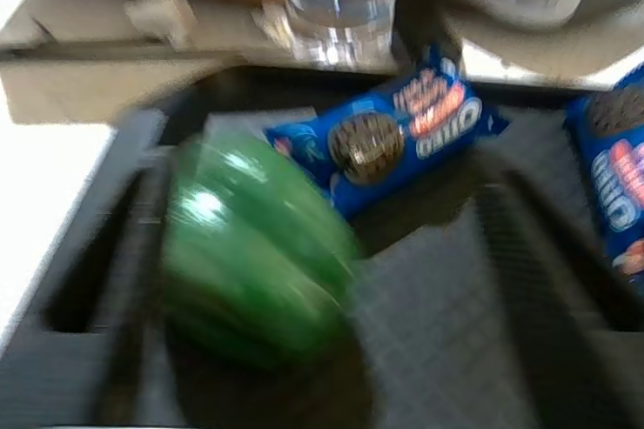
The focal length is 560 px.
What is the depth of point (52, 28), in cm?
42.9
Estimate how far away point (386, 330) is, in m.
0.242
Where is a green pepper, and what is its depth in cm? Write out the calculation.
Position in the image: (262, 253)
Endpoints: (240, 361), (277, 153)
Size in pixels = sqrt((277 - 240)^2 + (361 - 153)^2) = 211 px
Real size: about 8.3 cm
Depth = focal length * real size / size in pixels = 560 * 8.3 / 211 = 22.0 cm
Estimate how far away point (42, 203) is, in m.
0.310
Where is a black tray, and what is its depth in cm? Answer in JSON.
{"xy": [482, 381], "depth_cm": 22.8}
